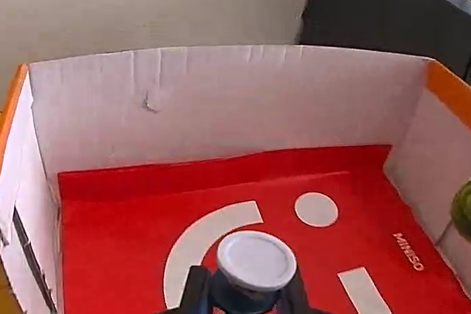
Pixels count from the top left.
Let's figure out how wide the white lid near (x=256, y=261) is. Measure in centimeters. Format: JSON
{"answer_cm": 2}
